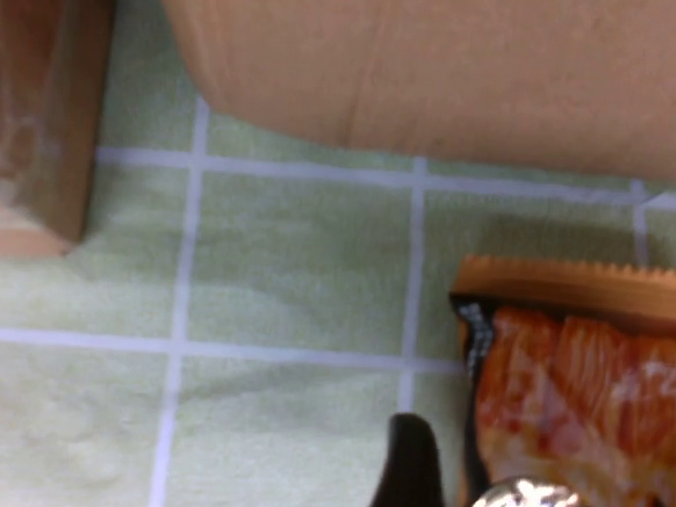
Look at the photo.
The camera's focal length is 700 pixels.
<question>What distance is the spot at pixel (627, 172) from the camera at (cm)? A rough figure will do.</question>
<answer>15 cm</answer>
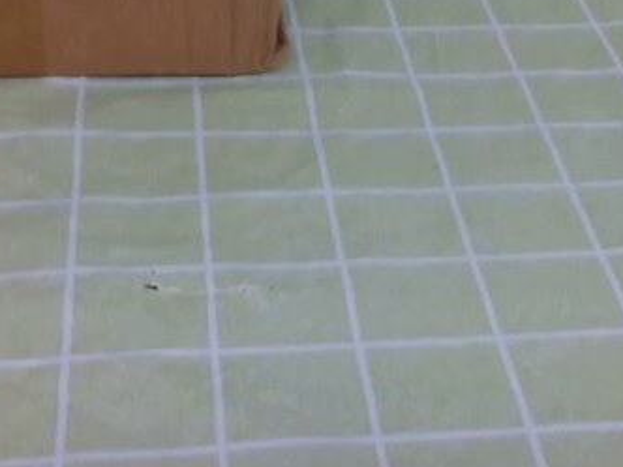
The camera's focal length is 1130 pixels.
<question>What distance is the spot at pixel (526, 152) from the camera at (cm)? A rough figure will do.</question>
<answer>46 cm</answer>
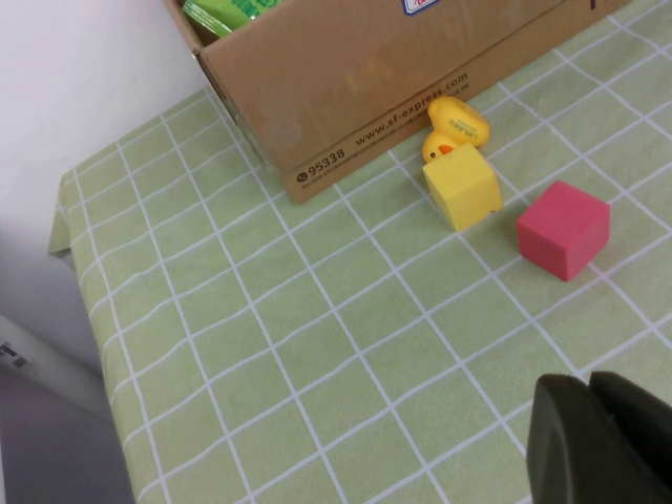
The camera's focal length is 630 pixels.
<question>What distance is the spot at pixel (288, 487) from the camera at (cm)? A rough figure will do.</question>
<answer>38 cm</answer>
